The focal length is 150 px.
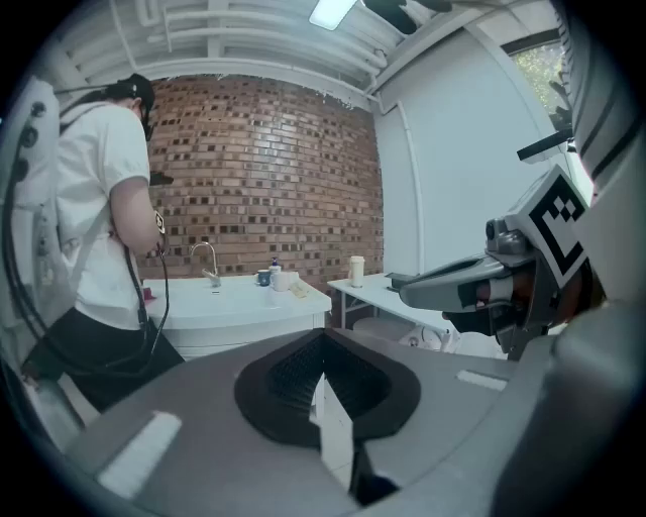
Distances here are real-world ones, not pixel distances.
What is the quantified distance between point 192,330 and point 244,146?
1068 millimetres

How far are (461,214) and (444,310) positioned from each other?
3.621ft

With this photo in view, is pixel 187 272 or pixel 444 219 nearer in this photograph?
pixel 187 272

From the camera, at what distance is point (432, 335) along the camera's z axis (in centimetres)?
55.3

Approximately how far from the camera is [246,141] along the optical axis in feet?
2.666

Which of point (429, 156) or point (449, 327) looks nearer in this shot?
point (449, 327)

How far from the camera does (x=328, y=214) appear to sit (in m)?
1.129

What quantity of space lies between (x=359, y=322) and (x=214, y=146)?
1.601m

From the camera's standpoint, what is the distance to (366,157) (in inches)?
49.83

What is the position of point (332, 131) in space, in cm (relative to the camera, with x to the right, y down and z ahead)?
(8.1, -106.9, 108.7)

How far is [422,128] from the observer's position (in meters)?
0.889

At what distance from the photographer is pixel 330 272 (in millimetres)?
1176

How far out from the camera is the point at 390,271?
1.366 meters

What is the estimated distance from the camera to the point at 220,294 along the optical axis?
0.655 meters

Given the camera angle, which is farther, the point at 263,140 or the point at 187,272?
the point at 263,140

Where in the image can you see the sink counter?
(237, 300)

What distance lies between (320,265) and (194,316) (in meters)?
0.855

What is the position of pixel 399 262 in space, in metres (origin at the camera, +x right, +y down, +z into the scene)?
(0.677, 0.048, 1.274)
